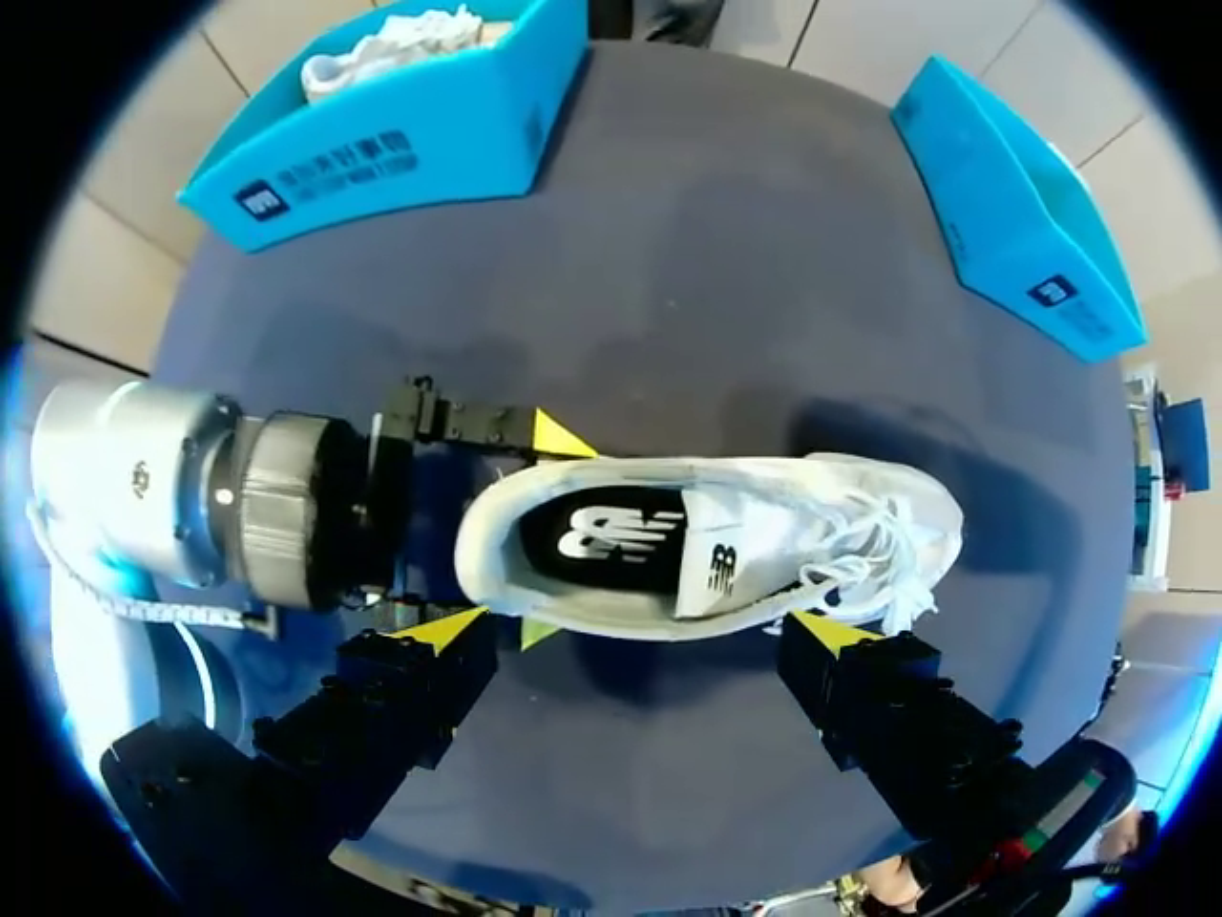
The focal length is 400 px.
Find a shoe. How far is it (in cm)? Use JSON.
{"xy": [638, 549], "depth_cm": 20.2}
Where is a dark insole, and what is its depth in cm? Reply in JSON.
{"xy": [600, 535], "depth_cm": 19.9}
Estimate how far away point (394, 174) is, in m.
0.20
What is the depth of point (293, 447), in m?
0.09
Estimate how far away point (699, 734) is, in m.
0.23
